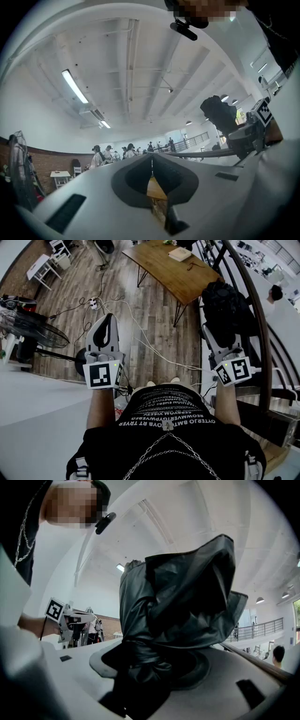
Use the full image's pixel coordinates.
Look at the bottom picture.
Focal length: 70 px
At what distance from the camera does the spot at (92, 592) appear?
About 2.06 m from the camera.
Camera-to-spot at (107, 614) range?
Roughly 2.51 m from the viewpoint.
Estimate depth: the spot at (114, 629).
2.79 m from the camera.
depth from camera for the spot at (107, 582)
That's 2.54 m.
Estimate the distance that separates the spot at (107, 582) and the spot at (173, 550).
I get 2.63 m.
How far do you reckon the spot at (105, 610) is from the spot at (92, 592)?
About 0.85 m apart.
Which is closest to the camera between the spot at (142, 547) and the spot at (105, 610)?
The spot at (142, 547) is nearer.
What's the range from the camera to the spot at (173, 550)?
That's 1.78 m.
